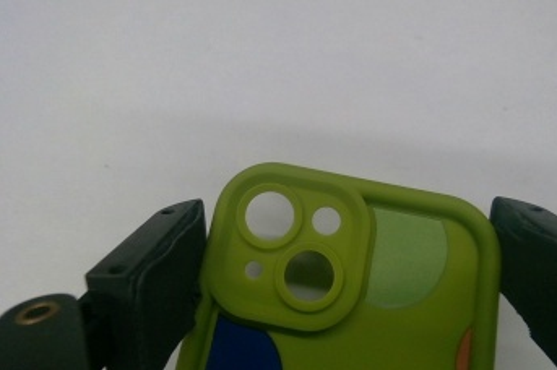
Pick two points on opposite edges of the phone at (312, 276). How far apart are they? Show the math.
Actual span ~ 6.8 cm
Edge pixels: (200, 276), (499, 276)
Apparent span = 499 - 200 = 299 px
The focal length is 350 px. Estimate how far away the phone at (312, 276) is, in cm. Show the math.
Distance = focal length * actual span / apparent span = 350 * 6.8 / 299 = 8.0 cm
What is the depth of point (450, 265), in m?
0.08
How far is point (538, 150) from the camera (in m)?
0.14
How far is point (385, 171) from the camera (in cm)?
13.7
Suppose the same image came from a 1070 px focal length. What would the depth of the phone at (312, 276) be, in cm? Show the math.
Distance = focal length * actual span / apparent span = 1070 * 6.8 / 299 = 24.3 cm
